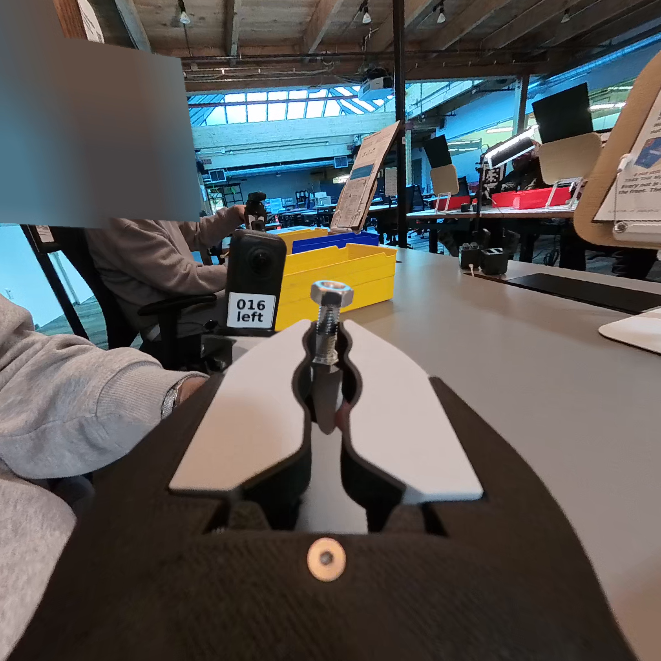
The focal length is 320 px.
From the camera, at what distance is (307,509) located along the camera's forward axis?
0.234m

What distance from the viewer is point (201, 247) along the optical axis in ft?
4.183

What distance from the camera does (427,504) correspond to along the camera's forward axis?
0.062m

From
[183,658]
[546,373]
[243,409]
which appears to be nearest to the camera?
[183,658]

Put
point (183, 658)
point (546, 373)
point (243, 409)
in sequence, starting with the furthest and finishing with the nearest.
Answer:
1. point (546, 373)
2. point (243, 409)
3. point (183, 658)

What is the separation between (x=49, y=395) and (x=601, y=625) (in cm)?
37.3

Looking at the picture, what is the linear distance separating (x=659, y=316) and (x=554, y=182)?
6.202ft

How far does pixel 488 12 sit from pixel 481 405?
6.717 metres

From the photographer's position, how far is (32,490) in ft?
0.770

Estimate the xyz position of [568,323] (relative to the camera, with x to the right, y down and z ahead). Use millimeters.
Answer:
(353, -9, 471)

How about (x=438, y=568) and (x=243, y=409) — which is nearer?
(x=438, y=568)

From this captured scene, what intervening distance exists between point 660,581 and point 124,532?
0.262 metres

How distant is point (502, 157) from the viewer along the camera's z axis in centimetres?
209.3

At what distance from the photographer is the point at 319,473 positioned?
265mm

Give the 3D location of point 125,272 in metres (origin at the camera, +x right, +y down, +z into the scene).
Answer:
(-0.627, -0.174, 0.971)

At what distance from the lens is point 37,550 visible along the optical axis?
8.09 inches

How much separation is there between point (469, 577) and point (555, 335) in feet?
1.624

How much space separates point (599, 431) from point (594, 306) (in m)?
0.341

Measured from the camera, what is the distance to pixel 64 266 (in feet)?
13.097

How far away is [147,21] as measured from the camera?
4.208 m

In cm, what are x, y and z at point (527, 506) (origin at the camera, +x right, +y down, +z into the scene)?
(3.9, 3.5, 6.2)

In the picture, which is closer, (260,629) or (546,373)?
(260,629)
